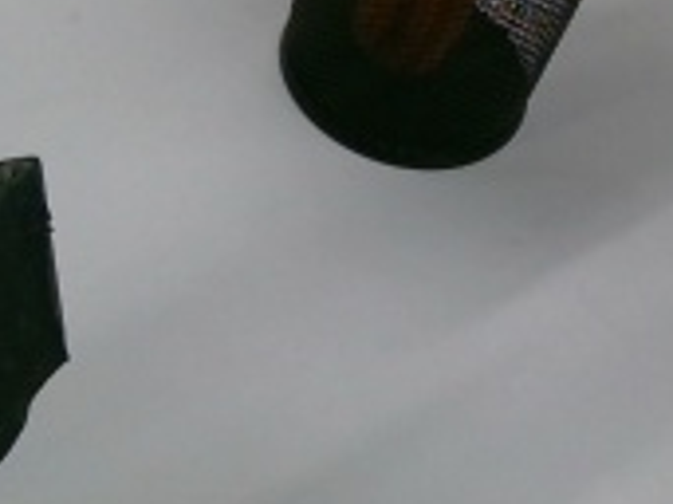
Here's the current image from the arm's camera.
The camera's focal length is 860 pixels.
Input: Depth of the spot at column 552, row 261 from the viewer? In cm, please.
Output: Approximately 24.9 cm
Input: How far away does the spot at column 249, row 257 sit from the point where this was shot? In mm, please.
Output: Approximately 232 mm
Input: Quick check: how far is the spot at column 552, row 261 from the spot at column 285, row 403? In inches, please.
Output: Approximately 3.6 in
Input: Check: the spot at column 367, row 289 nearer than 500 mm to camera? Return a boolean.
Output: True
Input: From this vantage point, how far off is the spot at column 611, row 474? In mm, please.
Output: Approximately 217 mm
